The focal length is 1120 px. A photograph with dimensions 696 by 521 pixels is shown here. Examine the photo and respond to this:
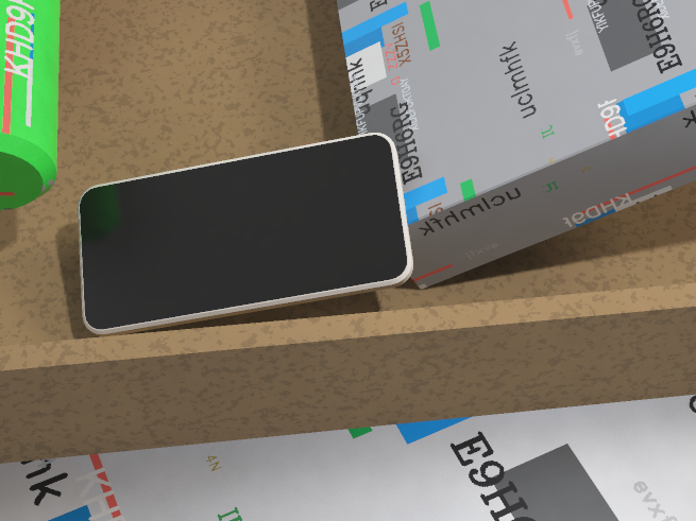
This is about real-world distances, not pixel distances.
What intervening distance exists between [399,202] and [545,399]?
11.4 cm

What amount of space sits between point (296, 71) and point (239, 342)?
0.826 ft

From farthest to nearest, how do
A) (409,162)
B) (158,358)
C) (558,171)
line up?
1. (409,162)
2. (558,171)
3. (158,358)

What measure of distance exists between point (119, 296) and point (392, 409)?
140 millimetres

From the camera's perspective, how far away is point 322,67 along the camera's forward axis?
665 millimetres

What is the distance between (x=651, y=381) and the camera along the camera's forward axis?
515 mm

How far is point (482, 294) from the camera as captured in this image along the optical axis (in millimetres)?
562

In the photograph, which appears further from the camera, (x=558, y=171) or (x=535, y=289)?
(x=535, y=289)

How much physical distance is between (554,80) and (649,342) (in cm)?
13.1

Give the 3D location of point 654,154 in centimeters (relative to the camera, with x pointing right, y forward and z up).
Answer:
(13.8, 50.1, 4.8)

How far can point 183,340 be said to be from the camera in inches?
18.06

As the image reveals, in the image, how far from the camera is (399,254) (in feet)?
1.68

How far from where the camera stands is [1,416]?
18.75 inches

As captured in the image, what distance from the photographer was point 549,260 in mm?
575

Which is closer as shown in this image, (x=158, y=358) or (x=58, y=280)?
(x=158, y=358)

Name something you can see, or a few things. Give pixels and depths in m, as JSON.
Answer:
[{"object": "phone", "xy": [243, 236], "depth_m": 0.530}]

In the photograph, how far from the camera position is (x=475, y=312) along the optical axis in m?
0.47

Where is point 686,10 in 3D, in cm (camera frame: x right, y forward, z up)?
(15.4, 50.7, 11.4)
